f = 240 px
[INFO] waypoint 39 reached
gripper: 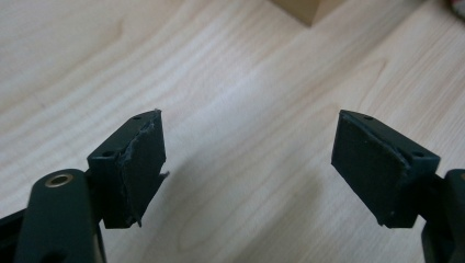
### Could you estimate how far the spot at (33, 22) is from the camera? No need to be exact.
6 in.

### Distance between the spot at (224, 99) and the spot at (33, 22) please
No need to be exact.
5 in.

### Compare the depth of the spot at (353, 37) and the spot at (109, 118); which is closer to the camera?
The spot at (109, 118).

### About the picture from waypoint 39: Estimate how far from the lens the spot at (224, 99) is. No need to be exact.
5 in.

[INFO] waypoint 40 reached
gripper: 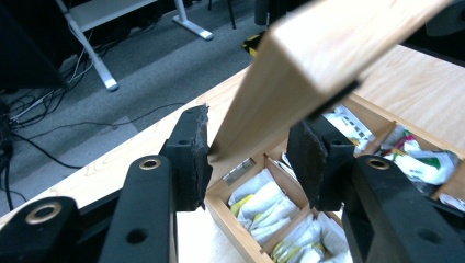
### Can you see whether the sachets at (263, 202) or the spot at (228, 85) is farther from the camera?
The spot at (228, 85).

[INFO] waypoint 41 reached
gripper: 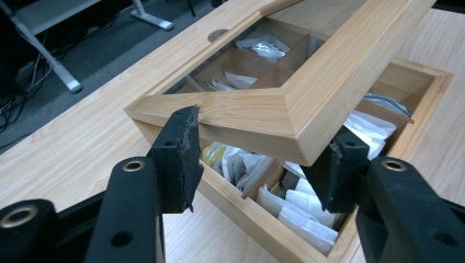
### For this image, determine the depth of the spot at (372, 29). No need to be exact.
4 in.

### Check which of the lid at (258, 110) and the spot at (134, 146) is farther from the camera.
The spot at (134, 146).

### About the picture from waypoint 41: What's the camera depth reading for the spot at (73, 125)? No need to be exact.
14 in.

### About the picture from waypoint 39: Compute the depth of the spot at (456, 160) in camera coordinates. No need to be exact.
5 in.

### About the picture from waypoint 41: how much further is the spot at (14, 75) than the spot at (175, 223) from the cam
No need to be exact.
55 in.

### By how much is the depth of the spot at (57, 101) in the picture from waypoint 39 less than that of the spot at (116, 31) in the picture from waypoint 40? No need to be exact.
70 in.

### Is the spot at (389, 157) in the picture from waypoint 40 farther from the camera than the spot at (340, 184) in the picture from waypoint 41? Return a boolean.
True

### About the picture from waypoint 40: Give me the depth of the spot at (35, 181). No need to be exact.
46 in.

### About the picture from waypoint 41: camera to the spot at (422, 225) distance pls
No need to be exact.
2 in.

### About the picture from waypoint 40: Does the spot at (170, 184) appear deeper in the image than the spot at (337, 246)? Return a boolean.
False

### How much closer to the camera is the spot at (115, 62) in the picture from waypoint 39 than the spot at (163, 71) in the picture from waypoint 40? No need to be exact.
59 in.

